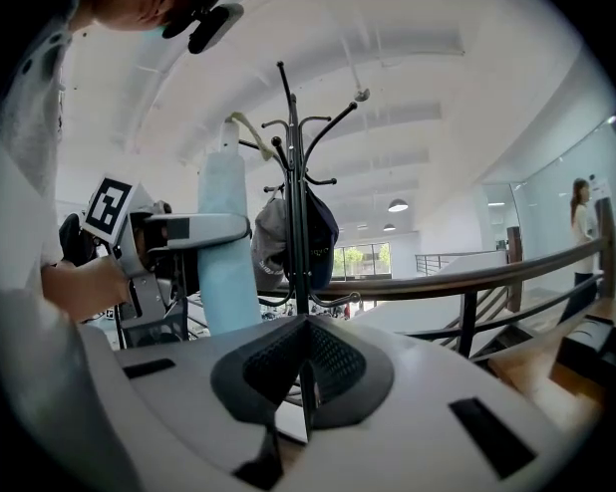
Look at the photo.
Relative to the camera, is pixel [302, 251] nearer than pixel [206, 139]? (Y/N)
Answer: Y
distance from camera to the coat stand at [298, 193]? (Unit: feet) Reply in plain English.
Answer: The camera is 1.2 feet from the coat stand at [298, 193].
In this picture, how far from the camera is pixel [316, 366]? (Unit: feet) Reply in plain English.
Answer: It's about 0.3 feet away.
Find the depth of pixel [227, 130]. (Unit: feet) Reply in plain English.
Answer: I'd estimate 0.6 feet.
What's the distance to pixel [246, 153] from the camera position? (Unit: feet) Reply in plain English.
Answer: Around 9.9 feet.
Length of the straight line joining pixel [246, 153] and the coat stand at [298, 193]? (Unit: feet) Reply in plain English.
Answer: ~11.7 feet
Camera-to-pixel [365, 147] range? (Unit: feet) Reply in plain English.
Answer: Roughly 9.6 feet from the viewpoint.
In this image, is pixel [391, 167] over 4.9 feet away from the camera? (Y/N)
Answer: Y
